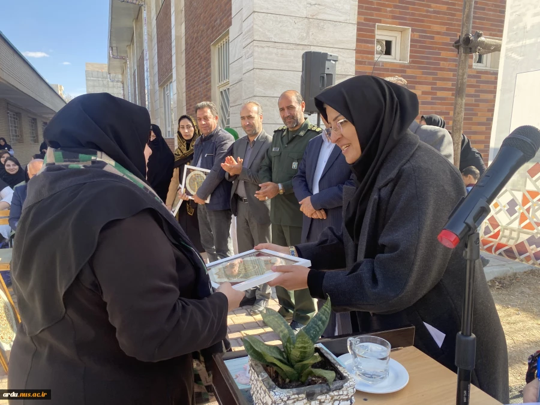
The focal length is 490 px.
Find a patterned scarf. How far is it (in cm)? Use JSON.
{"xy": [96, 163], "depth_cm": 114.8}
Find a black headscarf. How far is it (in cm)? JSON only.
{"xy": [85, 204], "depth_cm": 104.2}
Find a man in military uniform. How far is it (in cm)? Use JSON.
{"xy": [284, 194], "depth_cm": 324.2}
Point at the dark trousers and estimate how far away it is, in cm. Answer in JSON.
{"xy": [251, 240], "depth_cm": 369.4}
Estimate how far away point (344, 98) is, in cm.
144.0
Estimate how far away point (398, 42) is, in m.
4.97
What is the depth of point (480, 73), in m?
5.27
